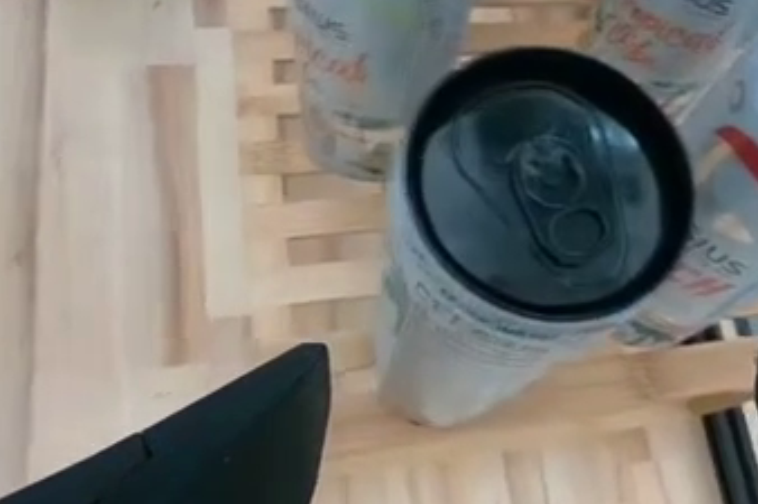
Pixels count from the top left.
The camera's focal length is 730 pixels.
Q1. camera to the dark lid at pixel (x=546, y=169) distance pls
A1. The camera is 5.1 in from the dark lid at pixel (x=546, y=169).

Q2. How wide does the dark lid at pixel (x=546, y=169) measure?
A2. The dark lid at pixel (x=546, y=169): about 2.0 in.

